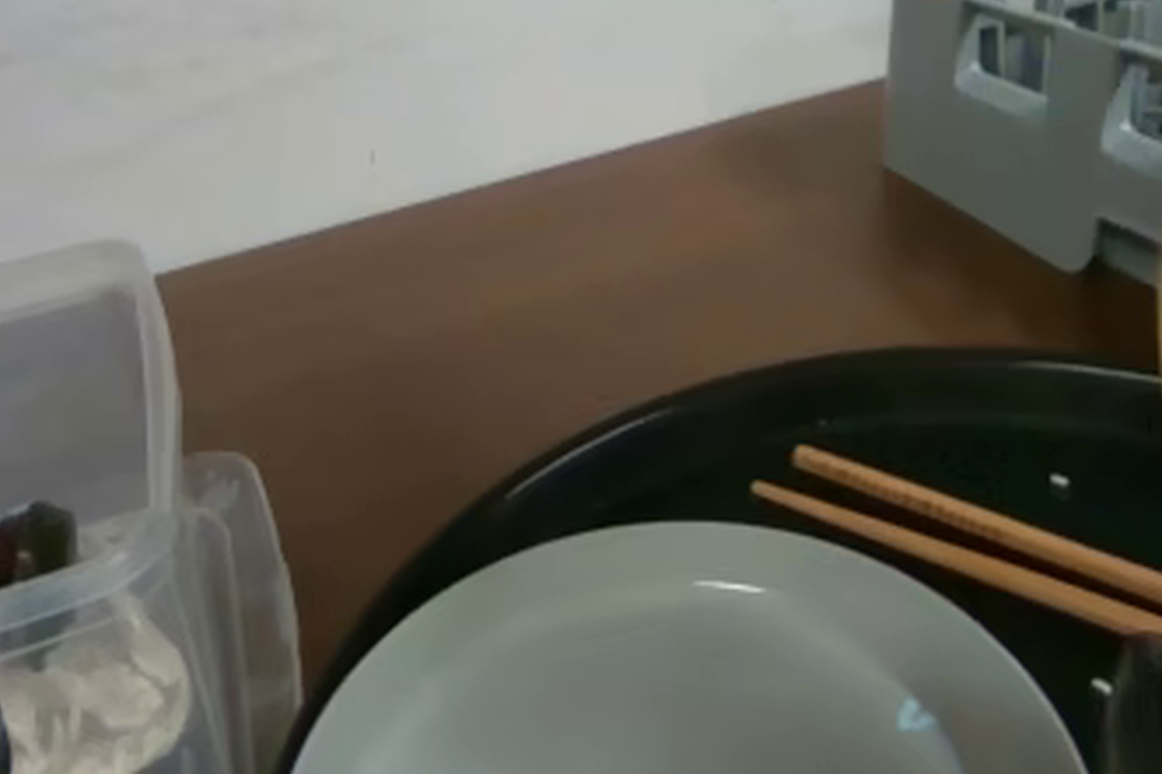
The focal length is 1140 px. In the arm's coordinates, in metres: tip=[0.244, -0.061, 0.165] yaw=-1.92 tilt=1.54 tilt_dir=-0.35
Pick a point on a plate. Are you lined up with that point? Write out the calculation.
Plate: pixel (687, 730)
Spot straight below the gripper: below the image
Offset right in the image ≈ 0.012 m
Offset up in the image ≈ 0.145 m
Image right, in the arm's axes = (cos(yaw), sin(yaw)) = (cos(-1.92), sin(-1.92)) = (-0.342, -0.940)
Image up, in the arm's axes = (-sin(yaw), cos(yaw)) = (0.940, -0.342)
Move = offset right · image right + offset up · image up = 0.012 · (-0.342, -0.940) + 0.145 · (0.940, -0.342) = (0.132, -0.061) m
Target = tip + move = (0.244, -0.061) + (0.132, -0.061) = (0.376, -0.122) m
Length of the move = √(0.132² + (-0.061)²) = 0.145 m
Lined up (within 0.02 m)? 0.145 ≥ 0.02, so no
